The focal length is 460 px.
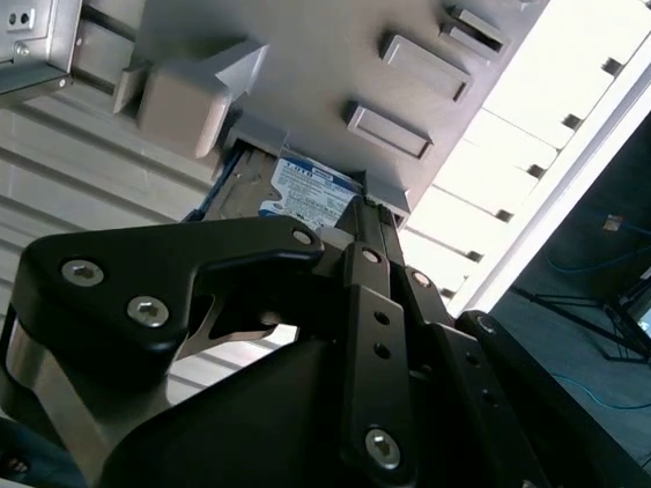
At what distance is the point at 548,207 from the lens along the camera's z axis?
34.3 cm

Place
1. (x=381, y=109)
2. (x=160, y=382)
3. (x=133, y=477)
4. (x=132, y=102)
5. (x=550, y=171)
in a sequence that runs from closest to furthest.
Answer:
(x=133, y=477), (x=160, y=382), (x=132, y=102), (x=381, y=109), (x=550, y=171)

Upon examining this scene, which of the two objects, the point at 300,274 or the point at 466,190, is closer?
the point at 300,274

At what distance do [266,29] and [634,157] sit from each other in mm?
1176

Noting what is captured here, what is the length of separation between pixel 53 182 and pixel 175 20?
15.6cm

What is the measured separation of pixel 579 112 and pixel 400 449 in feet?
1.03

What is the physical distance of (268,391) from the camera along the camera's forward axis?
74 mm

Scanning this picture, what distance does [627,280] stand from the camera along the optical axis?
1.26m

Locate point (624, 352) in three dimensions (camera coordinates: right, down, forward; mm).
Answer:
(947, 342, 1409)

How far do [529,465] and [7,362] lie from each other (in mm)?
93

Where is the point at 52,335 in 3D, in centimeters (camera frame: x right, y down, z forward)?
(-4.4, 1.5, 7.3)

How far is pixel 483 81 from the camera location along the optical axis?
11.53 inches

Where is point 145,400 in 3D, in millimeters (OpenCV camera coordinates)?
(-29, 25, 73)

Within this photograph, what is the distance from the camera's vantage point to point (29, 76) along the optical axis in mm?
267

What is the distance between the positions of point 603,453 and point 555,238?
129.4 cm

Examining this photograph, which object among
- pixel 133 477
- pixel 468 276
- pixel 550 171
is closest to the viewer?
pixel 133 477

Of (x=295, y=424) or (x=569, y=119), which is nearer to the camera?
(x=295, y=424)

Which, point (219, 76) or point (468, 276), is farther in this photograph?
point (468, 276)

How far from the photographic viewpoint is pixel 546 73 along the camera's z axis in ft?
0.97

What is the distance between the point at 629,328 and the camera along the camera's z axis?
1.14m

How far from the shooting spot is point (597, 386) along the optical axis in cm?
148.3

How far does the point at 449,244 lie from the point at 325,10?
19.0cm

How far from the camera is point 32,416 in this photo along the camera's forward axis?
0.08 metres
